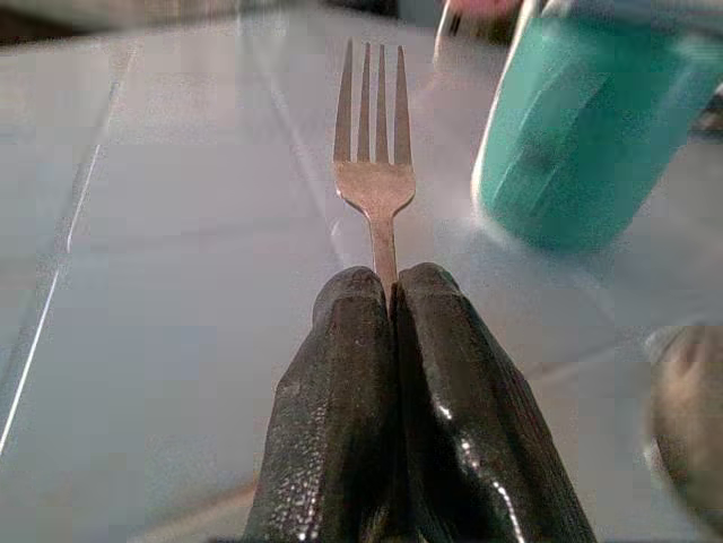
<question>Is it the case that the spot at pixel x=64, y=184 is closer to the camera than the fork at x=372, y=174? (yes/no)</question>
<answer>no</answer>
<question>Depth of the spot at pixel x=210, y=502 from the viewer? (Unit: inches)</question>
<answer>4.4 inches, roughly.</answer>
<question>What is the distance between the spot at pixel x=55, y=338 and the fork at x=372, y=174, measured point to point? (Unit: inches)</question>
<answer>It's about 4.4 inches.</answer>
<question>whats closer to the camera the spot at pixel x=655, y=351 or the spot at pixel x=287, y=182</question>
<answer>The closer one is the spot at pixel x=655, y=351.</answer>
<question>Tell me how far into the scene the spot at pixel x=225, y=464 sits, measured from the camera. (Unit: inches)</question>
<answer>I'd say 4.7 inches.</answer>
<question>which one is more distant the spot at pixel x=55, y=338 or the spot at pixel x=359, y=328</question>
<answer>the spot at pixel x=55, y=338</answer>
